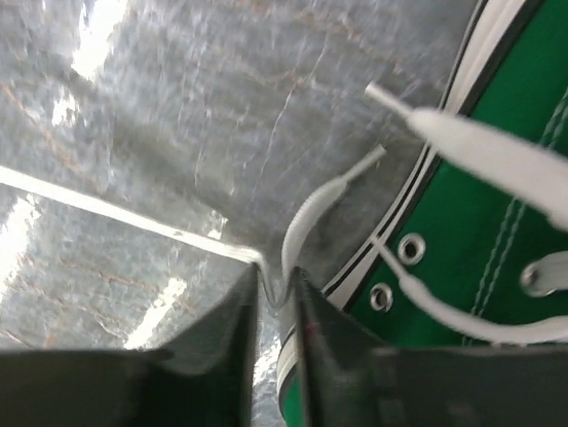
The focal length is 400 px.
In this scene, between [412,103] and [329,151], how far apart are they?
0.03m

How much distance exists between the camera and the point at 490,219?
96mm

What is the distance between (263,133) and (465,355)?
0.11 meters

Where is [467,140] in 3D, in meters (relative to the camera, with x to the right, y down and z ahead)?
(0.044, -0.017, 0.095)

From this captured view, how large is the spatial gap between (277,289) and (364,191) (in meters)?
0.06

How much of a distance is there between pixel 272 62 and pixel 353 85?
0.03 meters

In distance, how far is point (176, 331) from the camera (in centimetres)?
18.0

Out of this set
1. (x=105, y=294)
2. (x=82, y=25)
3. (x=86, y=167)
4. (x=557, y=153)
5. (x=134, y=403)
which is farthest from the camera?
(x=105, y=294)

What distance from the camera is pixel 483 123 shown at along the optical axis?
9.8 cm

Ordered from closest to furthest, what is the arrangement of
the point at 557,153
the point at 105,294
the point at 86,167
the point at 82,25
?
the point at 557,153
the point at 82,25
the point at 86,167
the point at 105,294

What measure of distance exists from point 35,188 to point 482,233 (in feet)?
0.50

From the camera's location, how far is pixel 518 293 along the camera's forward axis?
94 millimetres

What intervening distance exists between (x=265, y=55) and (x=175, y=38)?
28 mm

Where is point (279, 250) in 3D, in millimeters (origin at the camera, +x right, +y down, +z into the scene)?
(-2, 15, 158)

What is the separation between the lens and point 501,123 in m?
0.10

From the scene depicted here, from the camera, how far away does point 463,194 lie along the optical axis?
100 mm

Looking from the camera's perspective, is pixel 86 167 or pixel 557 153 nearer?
pixel 557 153

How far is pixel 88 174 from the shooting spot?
0.15 m

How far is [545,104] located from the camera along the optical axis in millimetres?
89

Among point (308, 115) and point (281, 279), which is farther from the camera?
point (281, 279)

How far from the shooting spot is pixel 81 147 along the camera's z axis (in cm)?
14.1

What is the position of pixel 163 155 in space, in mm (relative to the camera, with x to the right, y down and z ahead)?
(-42, -20, 141)

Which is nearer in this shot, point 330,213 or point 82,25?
point 82,25
